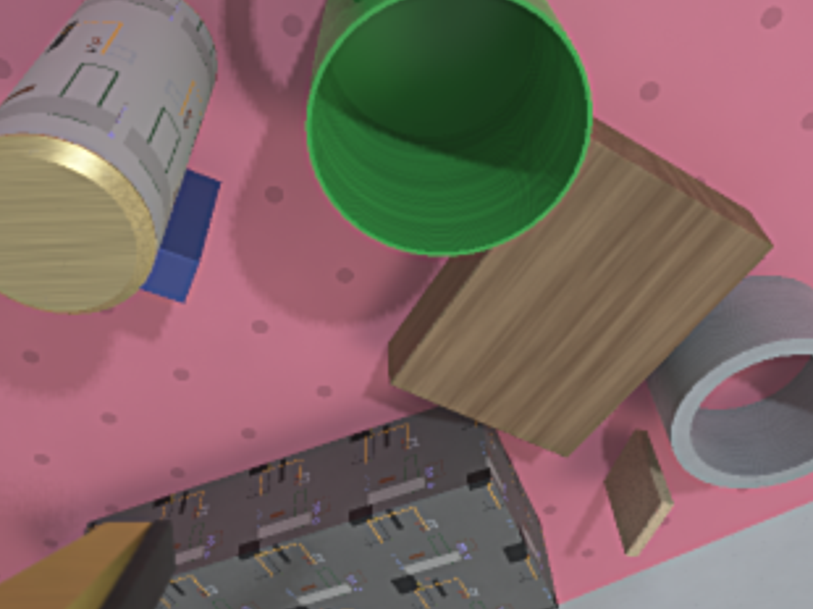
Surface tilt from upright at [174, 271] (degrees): 88
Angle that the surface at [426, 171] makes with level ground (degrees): 88
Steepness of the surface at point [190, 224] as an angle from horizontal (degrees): 90
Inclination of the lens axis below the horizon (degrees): 54
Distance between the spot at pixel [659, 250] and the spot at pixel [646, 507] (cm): 14.5
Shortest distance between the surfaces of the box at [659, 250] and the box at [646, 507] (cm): 4.3
